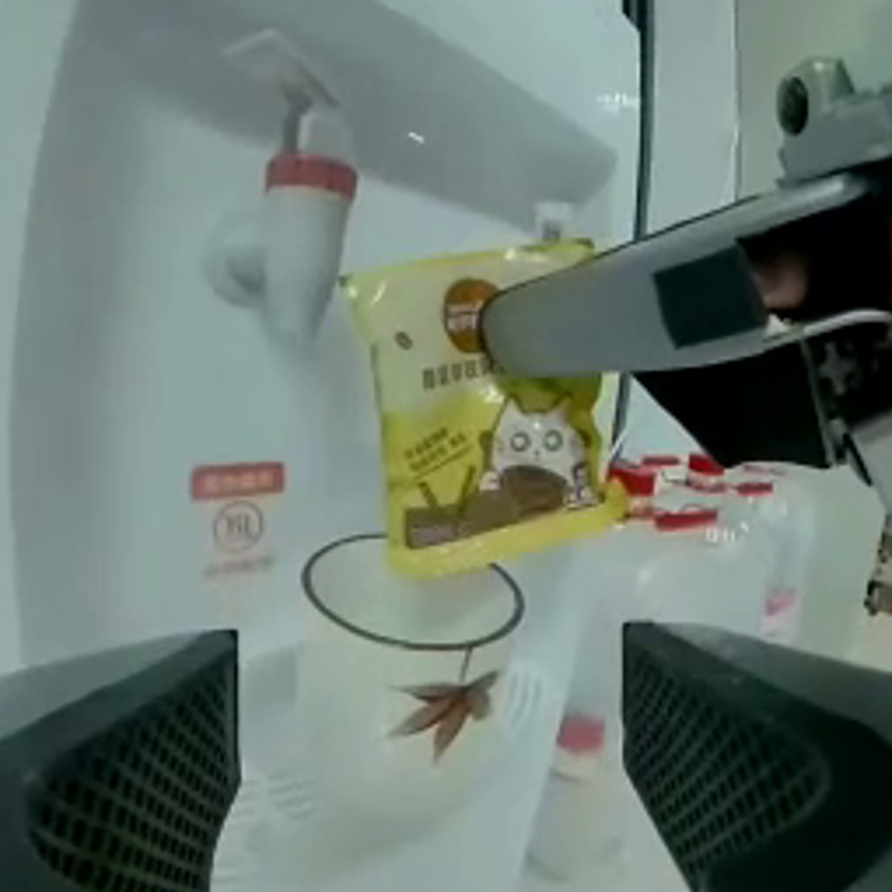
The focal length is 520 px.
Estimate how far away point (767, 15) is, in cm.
117.1
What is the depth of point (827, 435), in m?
0.147
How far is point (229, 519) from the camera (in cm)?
17.9
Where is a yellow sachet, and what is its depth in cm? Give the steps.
Position in the image: (487, 393)
Edge pixels: (466, 253), (514, 554)
Size in the image = √((514 − 466)² + (554 − 253)²) = 305 px
Real size ≈ 10.1 cm
Distance from the camera = focal length × real size / size in the image = 520 × 10.1 / 305 = 17.2 cm
